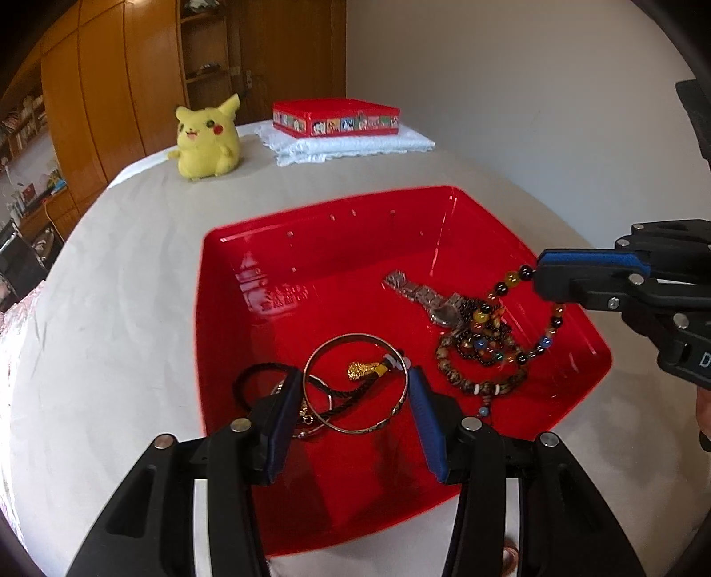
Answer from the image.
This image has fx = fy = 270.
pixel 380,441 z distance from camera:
0.161 m
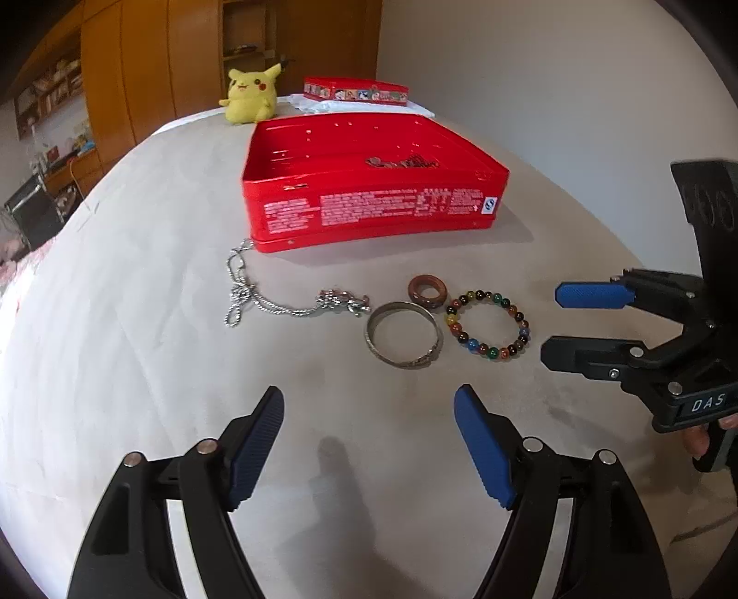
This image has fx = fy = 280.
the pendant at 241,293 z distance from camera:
0.192 m
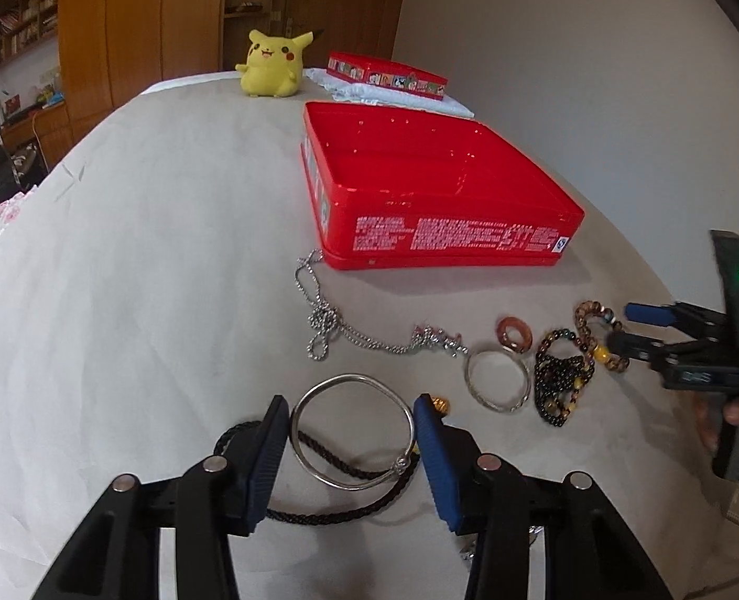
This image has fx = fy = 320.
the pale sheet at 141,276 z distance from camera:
0.194 m
